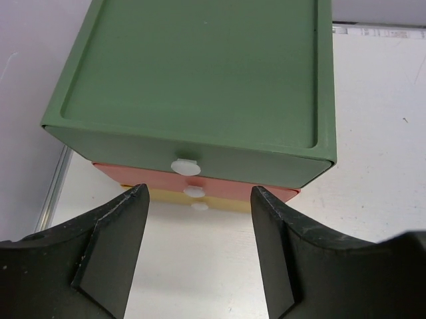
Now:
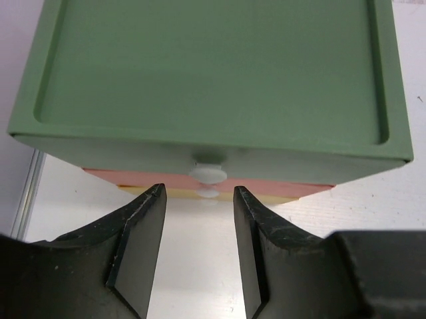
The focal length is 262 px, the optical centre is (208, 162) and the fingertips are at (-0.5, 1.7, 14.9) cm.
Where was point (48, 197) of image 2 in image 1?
[68, 203]
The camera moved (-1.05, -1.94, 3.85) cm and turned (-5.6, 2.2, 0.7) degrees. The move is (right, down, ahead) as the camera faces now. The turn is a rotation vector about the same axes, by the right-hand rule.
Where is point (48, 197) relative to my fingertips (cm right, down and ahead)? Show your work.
In image 1: (68, 203)
Lens distortion: small, but the parallax is too slight for a reliable depth
Depth ≈ 33.0 cm
Right of the camera ≈ -20.4 cm
Down from the camera ≈ 4.5 cm
From the fingertips = (right, down, depth) − fingertips = (-20.4, 4.5, 33.0) − (-0.5, 1.7, 14.9) = (-19.9, 2.8, 18.1) cm
Between the fingers? no
